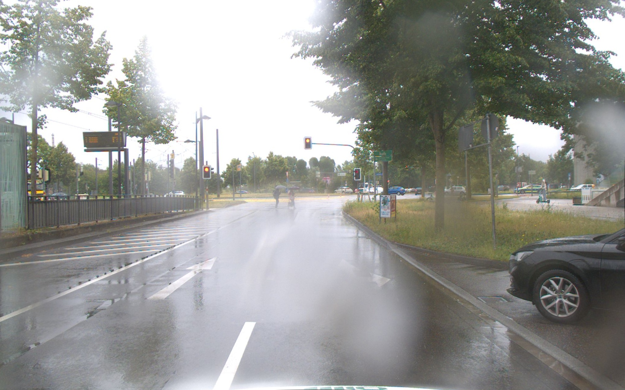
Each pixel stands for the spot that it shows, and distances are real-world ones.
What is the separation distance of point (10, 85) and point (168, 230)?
737 centimetres

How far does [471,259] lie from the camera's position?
11.5m

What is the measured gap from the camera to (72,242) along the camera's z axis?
592 inches

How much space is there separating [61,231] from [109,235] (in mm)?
2257

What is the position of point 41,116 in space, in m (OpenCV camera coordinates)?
(-8.02, -2.08, 15.29)

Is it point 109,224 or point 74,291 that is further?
point 109,224

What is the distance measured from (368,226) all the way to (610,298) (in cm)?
1597

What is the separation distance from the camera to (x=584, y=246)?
235 inches

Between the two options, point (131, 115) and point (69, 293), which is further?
point (131, 115)

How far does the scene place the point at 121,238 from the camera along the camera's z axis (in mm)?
16743

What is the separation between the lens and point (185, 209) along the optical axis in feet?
102

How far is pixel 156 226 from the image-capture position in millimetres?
22259

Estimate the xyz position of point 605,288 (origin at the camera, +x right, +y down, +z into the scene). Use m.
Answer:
(3.16, 1.01, 5.76)

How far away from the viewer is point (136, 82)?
81.3 ft

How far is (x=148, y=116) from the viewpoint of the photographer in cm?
2380

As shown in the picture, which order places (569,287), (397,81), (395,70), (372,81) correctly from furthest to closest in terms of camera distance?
(397,81)
(372,81)
(395,70)
(569,287)

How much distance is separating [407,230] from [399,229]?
1.14 m

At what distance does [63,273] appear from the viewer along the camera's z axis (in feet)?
50.9

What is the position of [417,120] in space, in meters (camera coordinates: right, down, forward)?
(4.41, -3.03, 23.27)

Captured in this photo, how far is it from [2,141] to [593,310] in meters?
12.9

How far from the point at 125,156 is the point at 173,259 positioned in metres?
19.2

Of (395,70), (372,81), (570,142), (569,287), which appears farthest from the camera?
(570,142)
